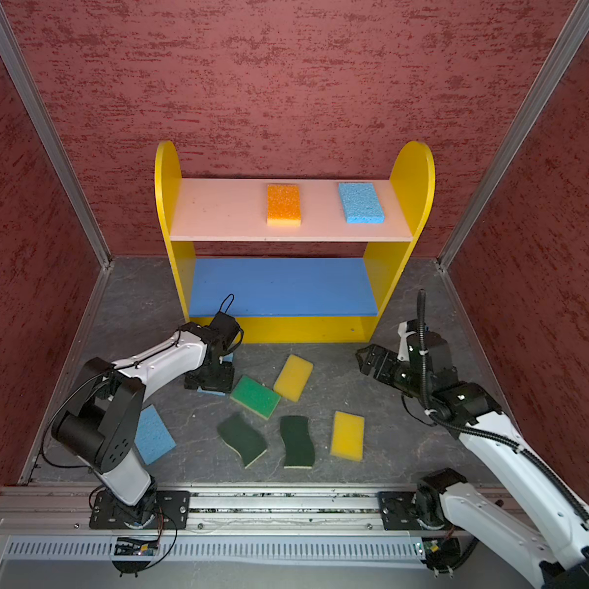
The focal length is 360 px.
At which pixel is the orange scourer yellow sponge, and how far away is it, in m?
(283, 202), 0.746 m
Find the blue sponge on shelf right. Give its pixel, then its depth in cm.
(361, 204), 75.2 cm
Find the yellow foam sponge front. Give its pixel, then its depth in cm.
(347, 441), 83.9 cm
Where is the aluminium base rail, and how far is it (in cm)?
(220, 519), 75.3 cm
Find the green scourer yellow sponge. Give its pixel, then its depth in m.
(258, 398), 0.903 m
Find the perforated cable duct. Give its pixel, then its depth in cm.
(185, 549), 72.2 cm
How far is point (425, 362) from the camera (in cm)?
59.3
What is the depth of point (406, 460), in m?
0.829
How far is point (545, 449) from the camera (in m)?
0.836
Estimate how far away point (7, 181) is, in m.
0.795
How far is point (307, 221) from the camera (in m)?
0.744
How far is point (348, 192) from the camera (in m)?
0.780
